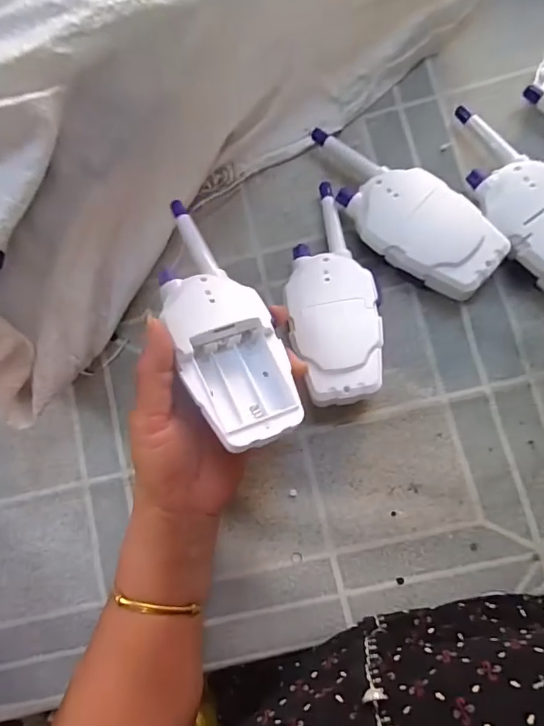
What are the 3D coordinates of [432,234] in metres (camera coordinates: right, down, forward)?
(0.108, -0.084, 0.343)

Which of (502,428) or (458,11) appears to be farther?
(458,11)

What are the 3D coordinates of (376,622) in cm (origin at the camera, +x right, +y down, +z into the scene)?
(6.8, 16.8, 29.4)

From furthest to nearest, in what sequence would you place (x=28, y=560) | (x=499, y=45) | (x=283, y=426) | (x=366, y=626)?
(x=499, y=45), (x=28, y=560), (x=366, y=626), (x=283, y=426)

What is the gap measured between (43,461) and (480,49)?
0.47 metres

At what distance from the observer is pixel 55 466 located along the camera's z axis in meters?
0.35

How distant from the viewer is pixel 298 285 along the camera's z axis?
1.133ft

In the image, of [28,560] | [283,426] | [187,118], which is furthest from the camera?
[187,118]

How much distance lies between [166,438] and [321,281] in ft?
0.51

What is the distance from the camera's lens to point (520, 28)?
0.41m

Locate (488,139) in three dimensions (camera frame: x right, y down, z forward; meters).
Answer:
(0.155, -0.157, 0.374)

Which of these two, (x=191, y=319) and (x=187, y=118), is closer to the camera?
(x=191, y=319)

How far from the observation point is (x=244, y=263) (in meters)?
0.39

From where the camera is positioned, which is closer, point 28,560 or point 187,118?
point 28,560

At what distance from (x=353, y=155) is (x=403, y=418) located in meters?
0.20

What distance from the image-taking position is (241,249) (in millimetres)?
389

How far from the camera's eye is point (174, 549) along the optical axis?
276 millimetres

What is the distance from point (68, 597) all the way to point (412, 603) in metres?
0.24

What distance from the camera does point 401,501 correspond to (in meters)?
0.33

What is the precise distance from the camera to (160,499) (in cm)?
27.0

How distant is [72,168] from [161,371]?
232mm

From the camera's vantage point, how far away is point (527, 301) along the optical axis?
361 mm

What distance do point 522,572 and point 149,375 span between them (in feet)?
0.90
